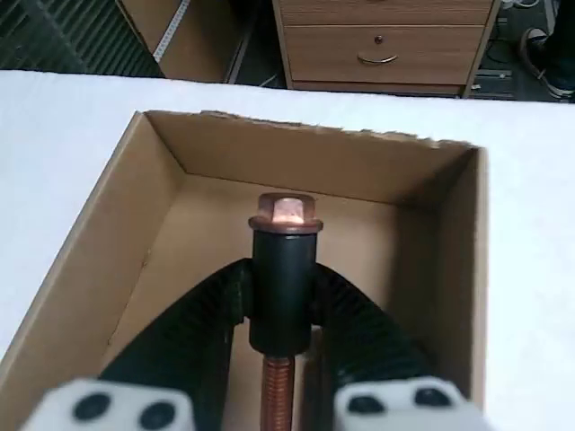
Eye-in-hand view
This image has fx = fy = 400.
**Question:** The spot at (328, 205) or the sleeved bolt seen at (285, 215), farther from camera?
**Answer:** spot at (328, 205)

**Question:** How far is the cardboard box seen at (314, 167) from me, looking through this camera, in m? Just the number.
**Answer:** 0.225

**Question:** How long would a straight line from the cardboard box seen at (314, 167) to the sleeved bolt seen at (285, 215) be, in m? Just the number.
**Answer:** 0.103

**Question:** How far do you reckon the spot at (33, 273) is from the spot at (428, 326), in m? Just the number.
**Answer:** 0.228

**Question:** Which of these two is further from the camera: the spot at (33, 273), the spot at (428, 326)?
**Answer:** spot at (33, 273)

**Question:** Give an estimate of the distance between the spot at (328, 205) and the spot at (378, 245). Give it in m. Just the number.
**Answer:** 0.039

**Question:** Guess how far the spot at (368, 126) is from the lens. Give it in m. Just the number.
**Answer:** 0.259

